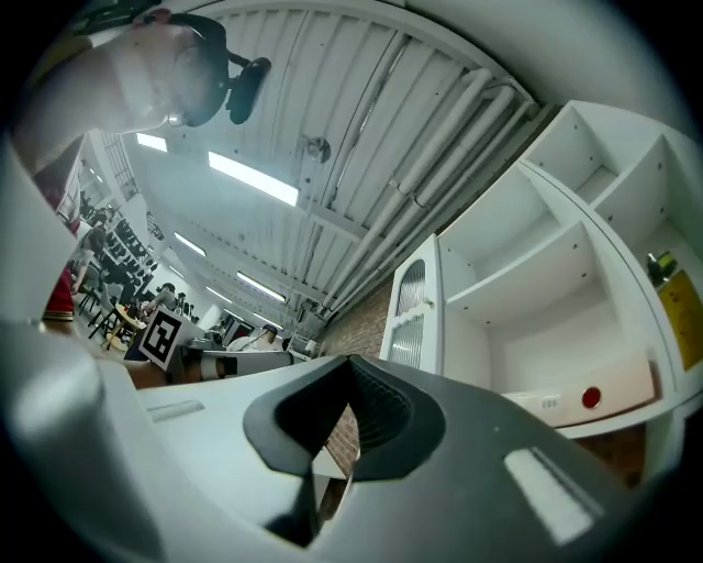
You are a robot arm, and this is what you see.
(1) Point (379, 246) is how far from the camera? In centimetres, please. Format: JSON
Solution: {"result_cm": 156.8}
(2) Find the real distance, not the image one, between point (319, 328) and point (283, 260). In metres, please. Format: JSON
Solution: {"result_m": 1.941}
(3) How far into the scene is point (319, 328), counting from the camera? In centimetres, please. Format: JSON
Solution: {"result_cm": 394.8}
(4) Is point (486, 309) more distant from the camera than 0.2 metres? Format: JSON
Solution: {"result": true}
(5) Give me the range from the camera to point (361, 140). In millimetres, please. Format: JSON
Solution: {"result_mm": 1198}
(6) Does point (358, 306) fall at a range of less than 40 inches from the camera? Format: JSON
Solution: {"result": false}
